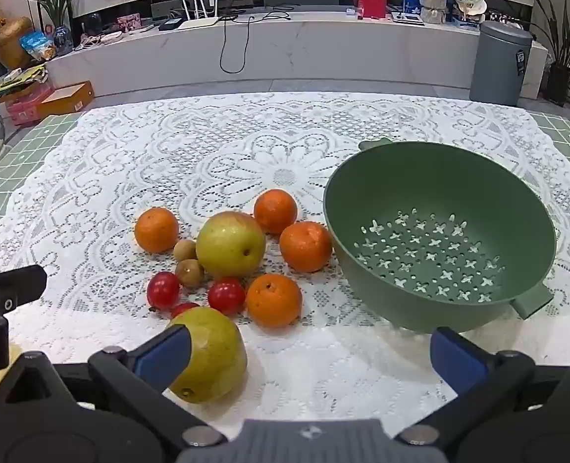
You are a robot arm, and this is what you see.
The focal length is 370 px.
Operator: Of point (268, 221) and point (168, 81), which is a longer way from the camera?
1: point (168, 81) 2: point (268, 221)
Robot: 1
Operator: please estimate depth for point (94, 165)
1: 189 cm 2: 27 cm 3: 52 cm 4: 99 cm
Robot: 3
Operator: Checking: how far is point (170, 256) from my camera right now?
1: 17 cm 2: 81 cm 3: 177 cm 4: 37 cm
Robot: 4
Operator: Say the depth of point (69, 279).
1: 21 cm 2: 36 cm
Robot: 2
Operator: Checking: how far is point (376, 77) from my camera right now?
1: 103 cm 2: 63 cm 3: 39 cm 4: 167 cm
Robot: 4
